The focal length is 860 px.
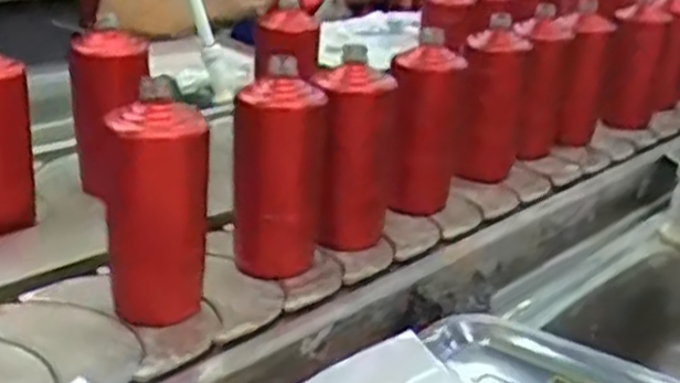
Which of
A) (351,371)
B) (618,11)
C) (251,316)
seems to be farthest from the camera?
(618,11)

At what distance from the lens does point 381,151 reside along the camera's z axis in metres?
0.848

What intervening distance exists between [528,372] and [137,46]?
51.6cm

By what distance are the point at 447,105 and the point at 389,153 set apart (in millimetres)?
132

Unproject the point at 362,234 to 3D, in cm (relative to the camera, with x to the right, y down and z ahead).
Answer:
(2.2, 4.2, 84.1)

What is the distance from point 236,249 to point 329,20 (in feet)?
3.031

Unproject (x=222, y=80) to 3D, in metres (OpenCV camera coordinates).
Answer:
(-0.183, -0.174, 1.339)

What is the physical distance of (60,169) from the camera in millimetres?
980

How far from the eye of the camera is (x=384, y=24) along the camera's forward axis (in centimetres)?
167.6

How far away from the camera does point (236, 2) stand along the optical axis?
5.213 ft

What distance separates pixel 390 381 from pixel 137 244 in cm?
22.6

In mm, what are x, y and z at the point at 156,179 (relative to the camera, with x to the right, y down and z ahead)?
(-141, -9, 659)

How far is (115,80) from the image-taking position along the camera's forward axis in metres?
0.898

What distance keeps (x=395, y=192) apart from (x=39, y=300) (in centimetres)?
37.5

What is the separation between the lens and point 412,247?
2.833 feet

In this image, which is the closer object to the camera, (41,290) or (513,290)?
(41,290)

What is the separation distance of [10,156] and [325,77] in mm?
303

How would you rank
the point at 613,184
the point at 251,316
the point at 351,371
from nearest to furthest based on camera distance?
1. the point at 351,371
2. the point at 251,316
3. the point at 613,184

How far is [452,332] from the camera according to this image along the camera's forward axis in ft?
2.336

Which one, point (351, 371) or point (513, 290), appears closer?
point (351, 371)

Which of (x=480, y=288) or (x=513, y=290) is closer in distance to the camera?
(x=480, y=288)

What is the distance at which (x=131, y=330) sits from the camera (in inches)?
26.99

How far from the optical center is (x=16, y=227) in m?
0.821
